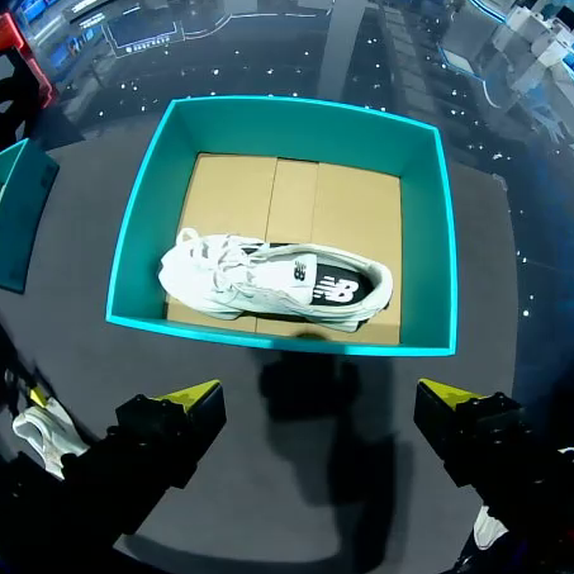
I'm about to grab the white sneaker at column 270, row 283. How wide is it? [cm] Round it. Number only.
8
Which is the far one, the white sneaker at column 270, row 283 or the teal cardboard shoebox at column 290, row 131?
teal cardboard shoebox
Based on this photo, what's the distance between the white sneaker at column 270, row 283 and the teal cardboard shoebox at column 290, row 131? [cm] Round it. Number only.
23
